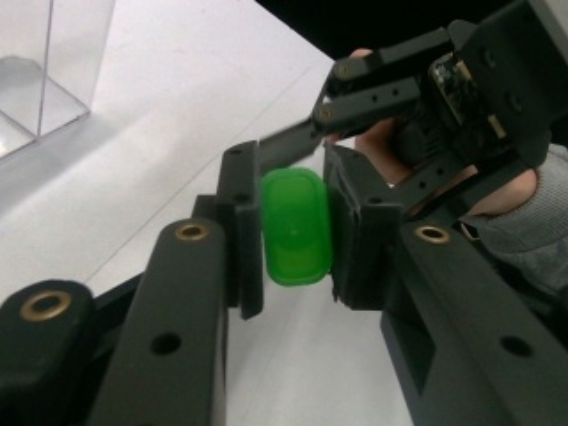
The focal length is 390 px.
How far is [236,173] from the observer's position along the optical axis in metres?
0.10

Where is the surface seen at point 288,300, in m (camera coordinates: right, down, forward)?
(0.002, 0.050, 0.219)

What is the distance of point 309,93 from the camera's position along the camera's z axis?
39.3 centimetres

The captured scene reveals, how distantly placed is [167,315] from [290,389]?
0.15 metres

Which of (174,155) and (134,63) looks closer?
(174,155)

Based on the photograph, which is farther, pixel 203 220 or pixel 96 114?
pixel 96 114

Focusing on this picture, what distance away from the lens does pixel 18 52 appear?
5.90 inches

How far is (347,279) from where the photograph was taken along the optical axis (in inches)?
3.67

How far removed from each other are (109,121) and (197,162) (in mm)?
59

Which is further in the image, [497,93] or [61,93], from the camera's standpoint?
[61,93]

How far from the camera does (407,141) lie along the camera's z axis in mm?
200

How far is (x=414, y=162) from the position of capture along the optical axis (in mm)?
200

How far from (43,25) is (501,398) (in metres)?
0.19

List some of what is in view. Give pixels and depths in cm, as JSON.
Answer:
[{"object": "green cap", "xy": [297, 228], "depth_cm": 10.0}]

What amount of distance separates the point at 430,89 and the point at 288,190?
0.11 metres

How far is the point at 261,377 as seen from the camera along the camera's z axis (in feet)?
0.60

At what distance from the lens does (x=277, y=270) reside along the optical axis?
10.0 cm

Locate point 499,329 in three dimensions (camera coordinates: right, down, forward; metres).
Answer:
(0.031, 0.017, 0.058)
